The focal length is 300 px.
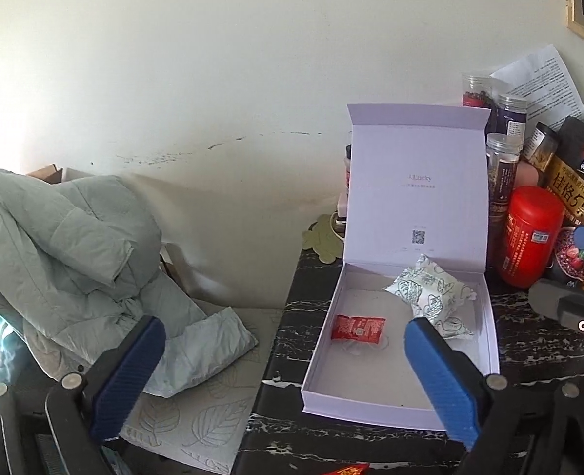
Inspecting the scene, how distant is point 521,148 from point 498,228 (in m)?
0.15

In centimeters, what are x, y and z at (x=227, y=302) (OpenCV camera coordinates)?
(-21.1, 21.4, 95.6)

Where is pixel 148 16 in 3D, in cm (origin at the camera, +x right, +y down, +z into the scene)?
(-32.1, -49.5, 47.9)

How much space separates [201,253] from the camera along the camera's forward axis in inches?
33.49

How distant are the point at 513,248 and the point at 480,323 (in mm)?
143

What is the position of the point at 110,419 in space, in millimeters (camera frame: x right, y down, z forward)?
(-51, 52, 62)

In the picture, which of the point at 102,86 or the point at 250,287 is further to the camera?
the point at 250,287

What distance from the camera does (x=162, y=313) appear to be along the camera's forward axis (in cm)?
76.1

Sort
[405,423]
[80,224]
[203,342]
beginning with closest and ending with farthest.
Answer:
[405,423] < [80,224] < [203,342]

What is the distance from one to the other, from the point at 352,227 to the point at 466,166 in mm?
208

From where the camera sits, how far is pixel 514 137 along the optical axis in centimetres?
36.3

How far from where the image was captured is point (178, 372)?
0.63m

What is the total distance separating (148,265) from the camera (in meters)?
0.76

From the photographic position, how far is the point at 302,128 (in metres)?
0.58

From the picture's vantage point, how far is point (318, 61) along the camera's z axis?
1.625 feet

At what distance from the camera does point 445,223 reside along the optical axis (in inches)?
16.03

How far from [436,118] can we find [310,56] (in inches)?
10.39

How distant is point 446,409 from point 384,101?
553 mm

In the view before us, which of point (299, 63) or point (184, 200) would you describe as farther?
point (184, 200)

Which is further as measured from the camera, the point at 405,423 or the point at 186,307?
the point at 186,307

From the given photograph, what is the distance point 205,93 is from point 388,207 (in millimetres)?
446

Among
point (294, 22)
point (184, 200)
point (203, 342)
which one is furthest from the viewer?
point (184, 200)

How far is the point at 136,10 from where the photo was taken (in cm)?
47.1
